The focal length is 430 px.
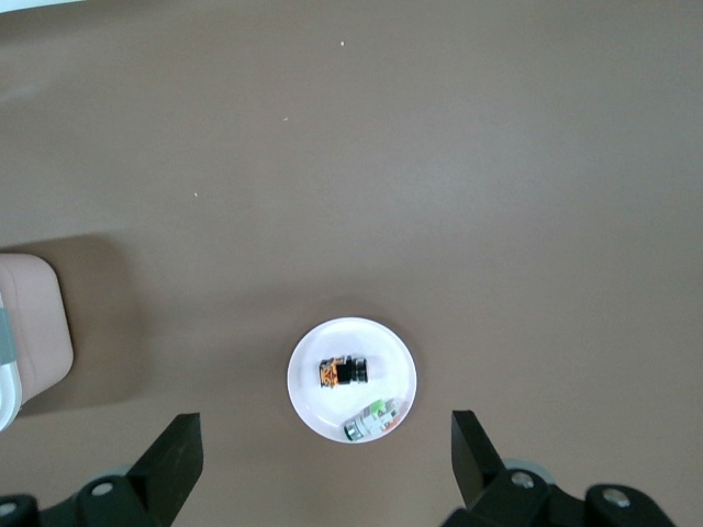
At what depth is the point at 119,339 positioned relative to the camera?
24.83 inches

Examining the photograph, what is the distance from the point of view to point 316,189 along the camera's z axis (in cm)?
60.0

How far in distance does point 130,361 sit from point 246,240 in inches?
10.10

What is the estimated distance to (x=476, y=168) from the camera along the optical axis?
23.15 inches

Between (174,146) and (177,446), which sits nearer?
(177,446)

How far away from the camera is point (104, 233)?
2.026 feet

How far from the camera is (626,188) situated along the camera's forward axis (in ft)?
1.908

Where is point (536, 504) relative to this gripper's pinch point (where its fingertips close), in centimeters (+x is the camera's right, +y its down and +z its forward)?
(5.2, -0.6, -6.9)

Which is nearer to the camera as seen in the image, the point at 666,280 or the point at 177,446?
the point at 177,446

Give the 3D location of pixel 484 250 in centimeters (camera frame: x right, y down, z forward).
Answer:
(18.4, -2.0, 59.7)

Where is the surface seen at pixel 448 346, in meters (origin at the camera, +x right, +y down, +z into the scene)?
(0.136, 0.117, 0.612)

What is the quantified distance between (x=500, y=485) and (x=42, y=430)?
77.8 centimetres

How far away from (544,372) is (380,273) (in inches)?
10.86

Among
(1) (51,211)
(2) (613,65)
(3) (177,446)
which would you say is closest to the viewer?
(3) (177,446)

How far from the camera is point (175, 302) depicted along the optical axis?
623 mm

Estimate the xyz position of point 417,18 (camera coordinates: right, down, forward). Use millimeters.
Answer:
(87, -336, 574)

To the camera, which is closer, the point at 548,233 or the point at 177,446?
the point at 177,446

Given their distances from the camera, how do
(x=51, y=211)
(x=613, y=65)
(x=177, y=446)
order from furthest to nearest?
1. (x=51, y=211)
2. (x=613, y=65)
3. (x=177, y=446)

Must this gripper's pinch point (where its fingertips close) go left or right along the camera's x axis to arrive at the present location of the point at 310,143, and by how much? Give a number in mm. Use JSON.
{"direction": "left", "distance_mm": 50}

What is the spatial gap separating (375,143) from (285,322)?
0.285m

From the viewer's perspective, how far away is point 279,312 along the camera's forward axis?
61.8 centimetres

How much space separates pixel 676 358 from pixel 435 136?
1.526 feet

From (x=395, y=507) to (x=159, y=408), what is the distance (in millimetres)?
386

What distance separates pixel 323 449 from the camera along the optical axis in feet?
2.078

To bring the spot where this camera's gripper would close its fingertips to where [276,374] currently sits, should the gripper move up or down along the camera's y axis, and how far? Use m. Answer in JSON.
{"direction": "down", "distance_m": 0.102}

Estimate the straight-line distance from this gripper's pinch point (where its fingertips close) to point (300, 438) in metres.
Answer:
0.515

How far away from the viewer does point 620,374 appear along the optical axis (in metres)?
0.605
